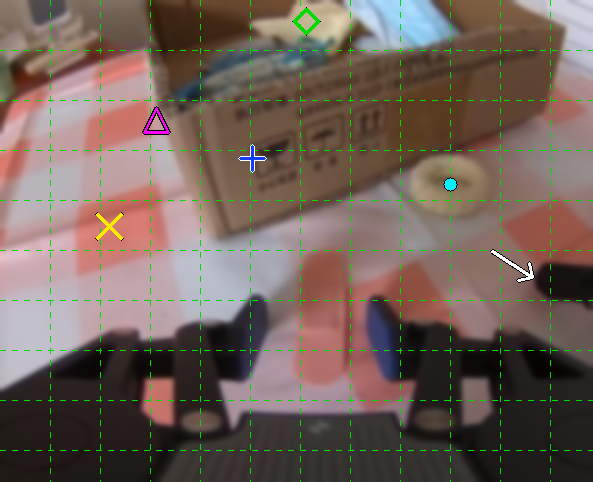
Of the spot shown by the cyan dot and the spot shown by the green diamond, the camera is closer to the spot shown by the cyan dot.
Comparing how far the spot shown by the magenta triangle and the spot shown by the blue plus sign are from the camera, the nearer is the spot shown by the blue plus sign.
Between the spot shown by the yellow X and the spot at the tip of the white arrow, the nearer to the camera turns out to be the spot at the tip of the white arrow.
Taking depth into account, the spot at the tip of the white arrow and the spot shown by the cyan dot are 0.071 m apart.
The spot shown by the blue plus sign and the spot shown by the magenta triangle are 0.153 m apart.
